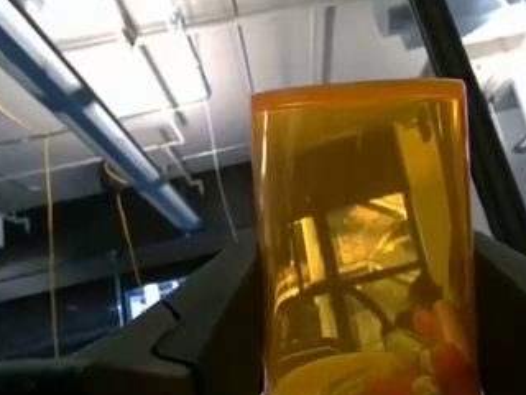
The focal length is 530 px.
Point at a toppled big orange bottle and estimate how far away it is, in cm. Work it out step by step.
Location: (360, 167)
Opposite edges: (264, 272), (473, 266)
Size in the image = sqrt((473 - 264)**2 + (272 - 266)**2) = 209 px
Real size ~ 3.5 cm
Depth = focal length * real size / size in the image = 530 * 3.5 / 209 = 8.9 cm
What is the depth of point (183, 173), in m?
4.861
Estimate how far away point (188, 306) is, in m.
0.073
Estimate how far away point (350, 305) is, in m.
0.086
